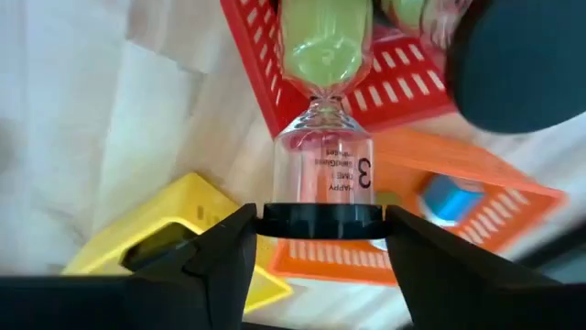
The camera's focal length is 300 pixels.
Seen from the camera, the black end cap located at (x=320, y=217) lies at a depth of 85 mm.
Of the spot at pixel (x=129, y=27) and the spot at pixel (x=338, y=267), the one with the larger depth is the spot at pixel (x=338, y=267).
Measured from the camera, the spot at pixel (x=450, y=251) is 70 mm away.
The camera depth at the spot at pixel (x=207, y=34) is 155 mm.
From the viewpoint of this photo, the spot at pixel (x=476, y=82) is 72 mm away.
A string stretched from the black end cap located at (x=320, y=217) to the spot at pixel (x=450, y=251) would measure 34 mm.
